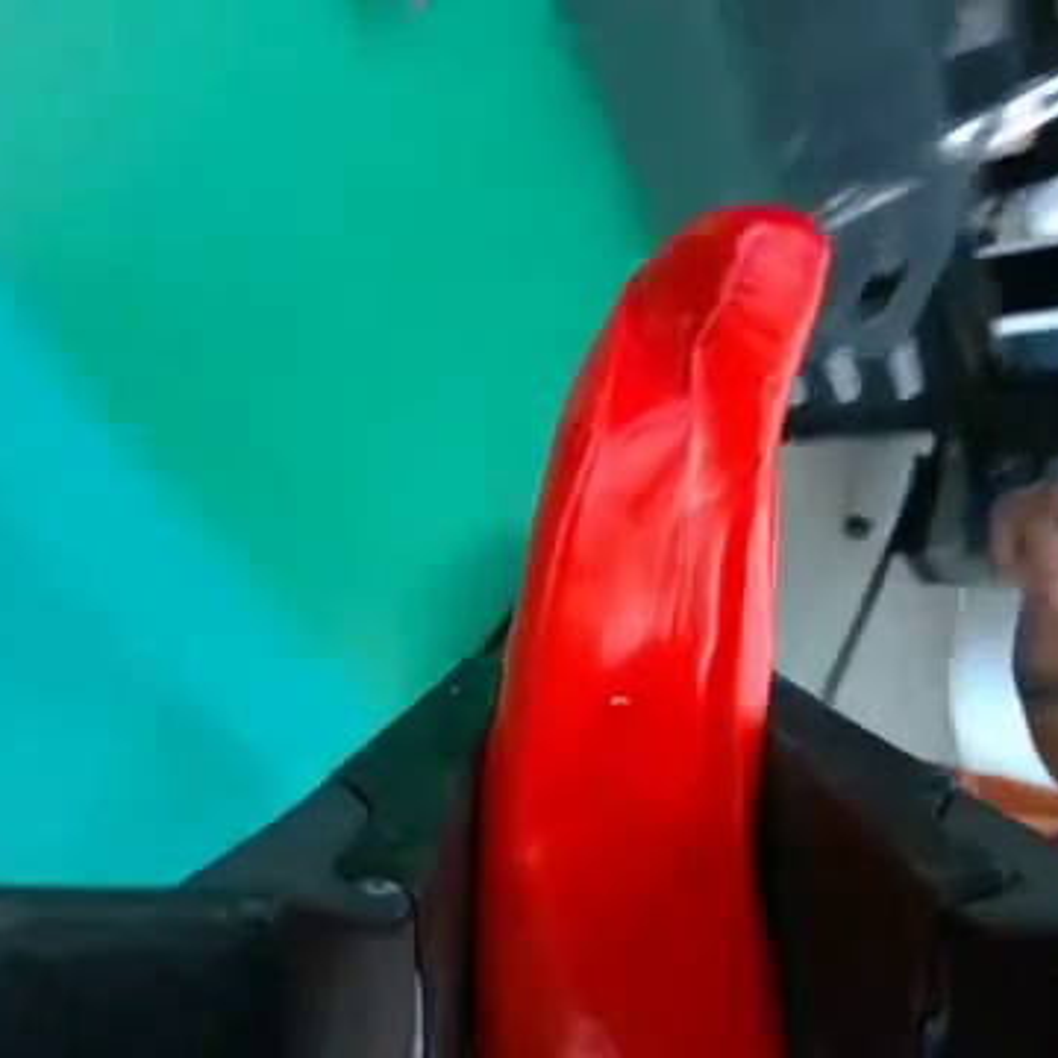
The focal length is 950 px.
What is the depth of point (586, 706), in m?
0.083
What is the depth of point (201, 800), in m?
0.264
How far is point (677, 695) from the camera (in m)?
0.084
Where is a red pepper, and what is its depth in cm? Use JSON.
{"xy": [624, 959], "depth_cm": 7.8}
